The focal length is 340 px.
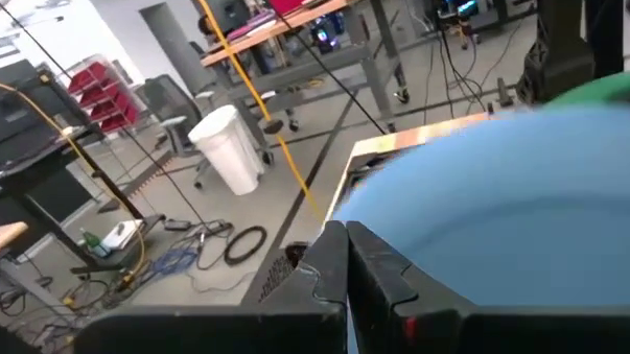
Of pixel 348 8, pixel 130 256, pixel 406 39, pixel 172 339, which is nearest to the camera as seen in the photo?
pixel 172 339

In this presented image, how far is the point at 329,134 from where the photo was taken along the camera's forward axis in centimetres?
299.5

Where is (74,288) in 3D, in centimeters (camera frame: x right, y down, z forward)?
(-180.9, 84.1, 254.0)

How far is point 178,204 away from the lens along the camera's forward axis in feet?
10.301

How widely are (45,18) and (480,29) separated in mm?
4788

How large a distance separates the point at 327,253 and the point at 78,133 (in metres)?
2.662

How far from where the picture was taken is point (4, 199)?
2.153m

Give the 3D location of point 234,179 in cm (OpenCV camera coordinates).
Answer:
(-63.8, 1.6, 269.2)

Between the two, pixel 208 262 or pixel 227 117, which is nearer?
pixel 208 262

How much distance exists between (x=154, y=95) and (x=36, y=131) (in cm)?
110.2

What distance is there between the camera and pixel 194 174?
358.2 cm

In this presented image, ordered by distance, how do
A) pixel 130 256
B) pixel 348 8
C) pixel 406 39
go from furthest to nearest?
pixel 406 39, pixel 130 256, pixel 348 8

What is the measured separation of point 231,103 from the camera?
9.923ft

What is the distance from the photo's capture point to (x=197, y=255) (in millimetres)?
2271

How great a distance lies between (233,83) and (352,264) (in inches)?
113.57

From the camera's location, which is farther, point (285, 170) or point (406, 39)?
point (406, 39)

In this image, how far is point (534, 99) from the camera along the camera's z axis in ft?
1.708

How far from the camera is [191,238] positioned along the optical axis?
2482 millimetres

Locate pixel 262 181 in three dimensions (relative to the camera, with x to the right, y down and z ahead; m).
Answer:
(-0.432, 0.034, 2.808)

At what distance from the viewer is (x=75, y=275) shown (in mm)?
2648

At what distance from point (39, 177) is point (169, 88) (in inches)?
53.20

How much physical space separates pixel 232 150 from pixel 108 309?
52.19 inches

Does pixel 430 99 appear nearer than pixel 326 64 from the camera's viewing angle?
No
